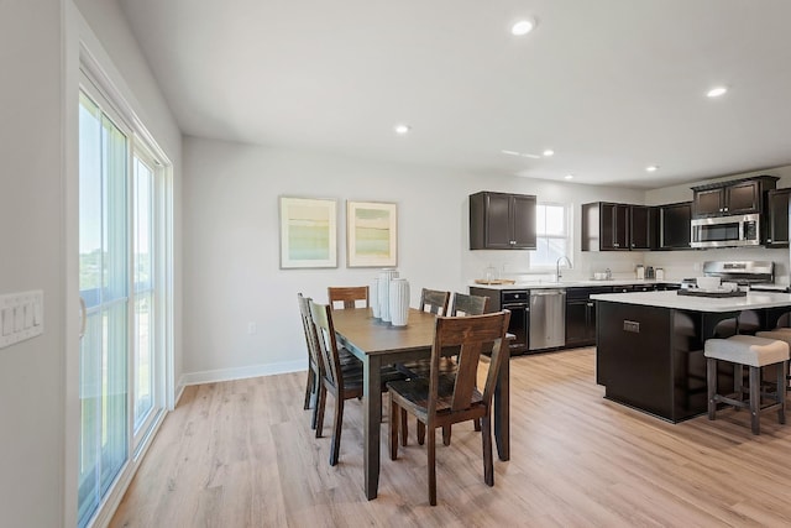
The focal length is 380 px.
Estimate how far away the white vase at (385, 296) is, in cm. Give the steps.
Edges: (390, 269), (381, 321)
Actual size ≈ 37.4 cm
Size in pixels = √((390 - 381)² + (321 - 269)²) = 53 px
Distance from the camera = focal length × actual size / size in pixels = 380 × 37.4 / 53 = 268.2 cm
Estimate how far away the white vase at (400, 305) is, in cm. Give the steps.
Edges: (400, 277), (398, 327)
Actual size ≈ 33.6 cm
Size in pixels = √((400 - 398)² + (327 - 277)²) = 50 px
Distance from the camera = focal length × actual size / size in pixels = 380 × 33.6 / 50 = 255.4 cm
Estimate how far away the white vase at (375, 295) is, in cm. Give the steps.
Edges: (375, 276), (375, 318)
Actual size ≈ 31.2 cm
Size in pixels = 318 - 276 = 42 px
Distance from the camera = focal length × actual size / size in pixels = 380 × 31.2 / 42 = 282.3 cm
